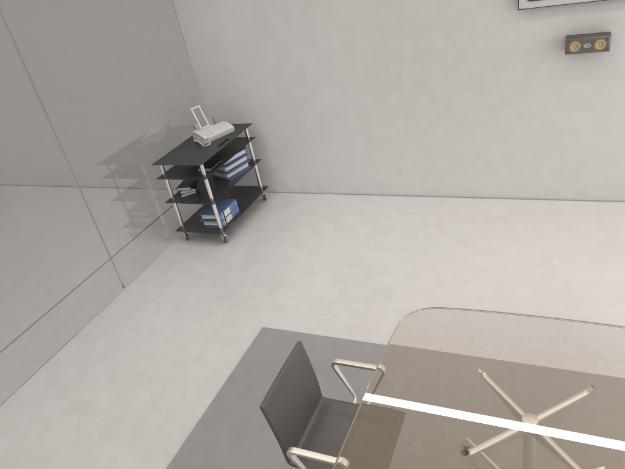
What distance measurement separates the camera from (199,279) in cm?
478

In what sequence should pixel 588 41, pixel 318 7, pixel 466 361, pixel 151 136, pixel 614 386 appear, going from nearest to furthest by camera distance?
1. pixel 614 386
2. pixel 466 361
3. pixel 588 41
4. pixel 318 7
5. pixel 151 136

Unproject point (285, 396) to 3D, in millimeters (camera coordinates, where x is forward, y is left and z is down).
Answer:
(2492, 125, 746)

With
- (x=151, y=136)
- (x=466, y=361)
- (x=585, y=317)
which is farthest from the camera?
(x=151, y=136)

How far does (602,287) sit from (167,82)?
164 inches

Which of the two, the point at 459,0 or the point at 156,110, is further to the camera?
the point at 156,110

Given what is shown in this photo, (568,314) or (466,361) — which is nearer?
(466,361)

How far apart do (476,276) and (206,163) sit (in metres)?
2.65

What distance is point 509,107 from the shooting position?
4.57 metres

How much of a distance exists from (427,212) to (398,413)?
9.95 ft

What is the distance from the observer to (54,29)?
4.06m

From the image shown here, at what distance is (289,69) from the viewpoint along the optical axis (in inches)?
203

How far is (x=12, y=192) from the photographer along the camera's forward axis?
3.83 metres

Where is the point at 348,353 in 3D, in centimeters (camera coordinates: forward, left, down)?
(365, -24, 80)

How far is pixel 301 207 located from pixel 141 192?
1587mm

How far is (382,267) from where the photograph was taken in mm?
4439

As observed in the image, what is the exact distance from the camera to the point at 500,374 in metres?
2.35

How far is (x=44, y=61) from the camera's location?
4.01m

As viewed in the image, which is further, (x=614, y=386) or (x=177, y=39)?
(x=177, y=39)

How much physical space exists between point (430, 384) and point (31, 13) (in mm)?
3710

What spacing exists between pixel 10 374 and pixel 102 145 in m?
1.92

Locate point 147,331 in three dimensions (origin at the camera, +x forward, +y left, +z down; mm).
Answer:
(4271, 1303, 768)

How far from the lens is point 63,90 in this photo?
417 centimetres
